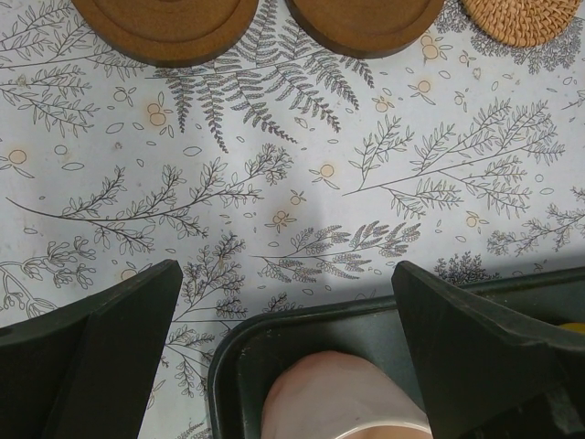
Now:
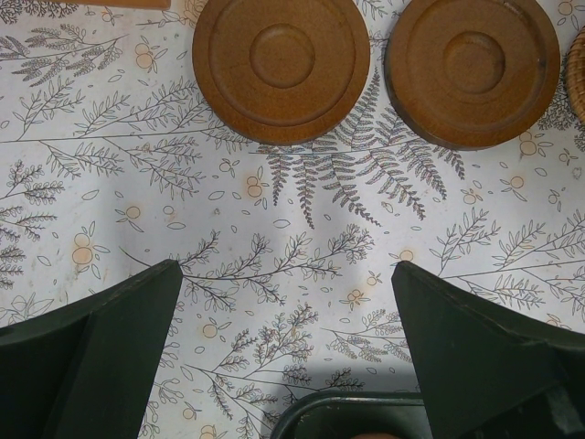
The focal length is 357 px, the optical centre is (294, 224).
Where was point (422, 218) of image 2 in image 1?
[338, 130]
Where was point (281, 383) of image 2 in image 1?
[216, 320]
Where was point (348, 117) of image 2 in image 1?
[249, 32]
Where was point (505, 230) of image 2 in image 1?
[419, 134]
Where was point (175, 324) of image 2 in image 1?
[88, 275]
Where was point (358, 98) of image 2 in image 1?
[256, 10]
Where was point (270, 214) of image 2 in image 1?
[178, 142]
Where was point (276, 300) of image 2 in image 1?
[198, 233]
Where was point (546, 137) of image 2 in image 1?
[445, 40]
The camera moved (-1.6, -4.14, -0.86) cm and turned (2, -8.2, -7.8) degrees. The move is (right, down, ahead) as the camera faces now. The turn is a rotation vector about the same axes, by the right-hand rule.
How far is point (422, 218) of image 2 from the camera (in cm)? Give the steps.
Same point in image 1: (338, 130)
Lens distortion: small
Without the rotation = (338, 130) rotated by (-2, 8.2, 7.8) degrees = (402, 151)
Parallax in y = 151 − 218 = -67 px
Pixels from centre = 151 − 224 = -73 px
Depth = (focal length × move down − pixels from centre × move ahead) ÷ parallax = (357 × (-4.14) − (-73) × (-0.86)) ÷ (-67) = (-1477.98 − 62.78) ÷ (-67) = -1540.76 ÷ (-67) = 23.0 cm
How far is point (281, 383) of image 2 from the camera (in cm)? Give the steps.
Same point in image 1: (216, 320)
Lens distortion: small
Without the rotation = (216, 320) rotated by (-2, 8.2, 7.8) degrees = (255, 323)
Parallax in y = 323 − 383 = -60 px
Pixels from centre = 323 − 224 = 99 px
Depth = (focal length × move down − pixels from centre × move ahead) ÷ parallax = (357 × (-4.14) − 99 × (-0.86)) ÷ (-60) = (-1477.98 − (-85.14)) ÷ (-60) = -1392.84 ÷ (-60) = 23.2 cm
